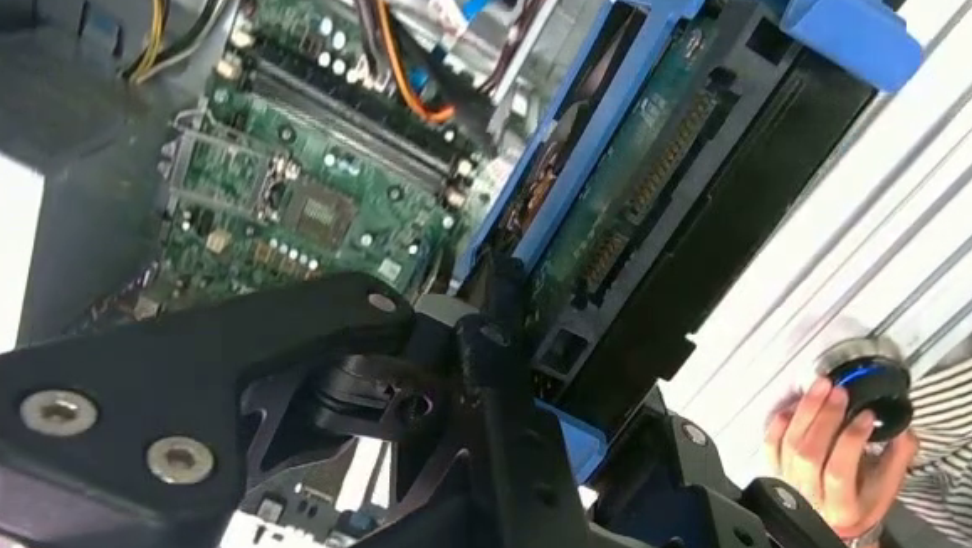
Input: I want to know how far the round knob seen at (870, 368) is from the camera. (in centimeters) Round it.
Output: Roughly 47 centimeters
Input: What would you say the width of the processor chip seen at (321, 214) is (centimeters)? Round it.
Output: Roughly 4 centimeters
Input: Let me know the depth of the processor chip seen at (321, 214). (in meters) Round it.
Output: Roughly 0.44 meters
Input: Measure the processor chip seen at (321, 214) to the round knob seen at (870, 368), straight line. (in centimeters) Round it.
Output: Roughly 40 centimeters
